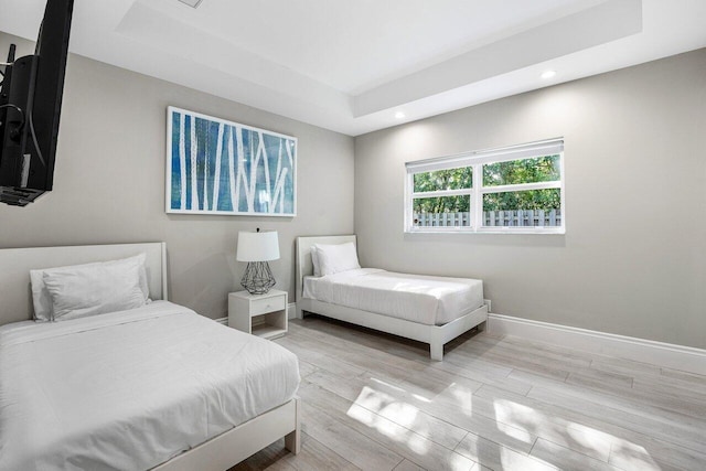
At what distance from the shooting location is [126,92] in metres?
2.93

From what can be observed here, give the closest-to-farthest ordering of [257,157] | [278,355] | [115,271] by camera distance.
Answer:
[278,355] → [115,271] → [257,157]

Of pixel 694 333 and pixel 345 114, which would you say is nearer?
pixel 694 333

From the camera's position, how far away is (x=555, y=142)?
11.0 ft

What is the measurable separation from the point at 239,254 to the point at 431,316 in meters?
1.93

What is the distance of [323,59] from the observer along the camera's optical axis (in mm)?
3348

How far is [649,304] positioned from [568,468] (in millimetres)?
1975

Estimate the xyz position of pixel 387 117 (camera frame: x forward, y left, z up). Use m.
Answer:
(4.25, -0.43, 1.47)

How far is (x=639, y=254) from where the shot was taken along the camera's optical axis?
290cm

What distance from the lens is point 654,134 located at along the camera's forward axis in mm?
2830

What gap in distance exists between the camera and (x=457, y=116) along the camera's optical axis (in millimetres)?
3988

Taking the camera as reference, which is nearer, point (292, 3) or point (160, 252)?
point (292, 3)

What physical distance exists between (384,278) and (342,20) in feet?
8.41

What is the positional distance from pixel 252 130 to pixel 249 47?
87 centimetres

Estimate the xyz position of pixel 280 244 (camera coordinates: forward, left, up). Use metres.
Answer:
(4.14, 0.88, -0.11)

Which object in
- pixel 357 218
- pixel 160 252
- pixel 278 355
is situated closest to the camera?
pixel 278 355

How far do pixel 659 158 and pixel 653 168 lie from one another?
0.08 meters

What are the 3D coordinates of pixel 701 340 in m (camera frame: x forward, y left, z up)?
(2.65, -2.71, -0.82)

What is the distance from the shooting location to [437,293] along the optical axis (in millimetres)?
3033

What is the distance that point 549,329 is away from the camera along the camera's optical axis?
10.9 feet

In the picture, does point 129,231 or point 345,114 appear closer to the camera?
point 129,231

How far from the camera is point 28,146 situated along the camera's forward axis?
4.13 feet

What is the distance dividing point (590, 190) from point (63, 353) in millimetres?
4041
